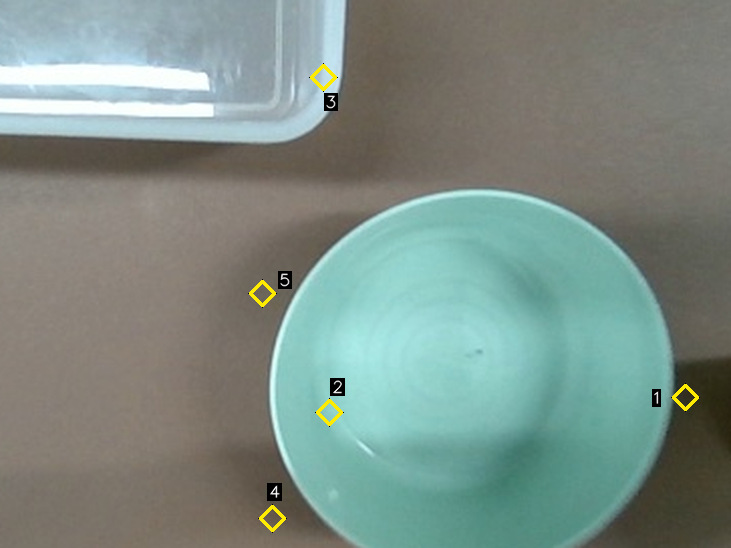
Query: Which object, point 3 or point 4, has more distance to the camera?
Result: point 4
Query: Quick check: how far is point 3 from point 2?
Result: 5.2 inches
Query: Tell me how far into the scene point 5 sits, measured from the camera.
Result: 10.8 inches
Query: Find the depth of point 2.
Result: 11.1 inches
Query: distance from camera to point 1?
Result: 11.5 inches
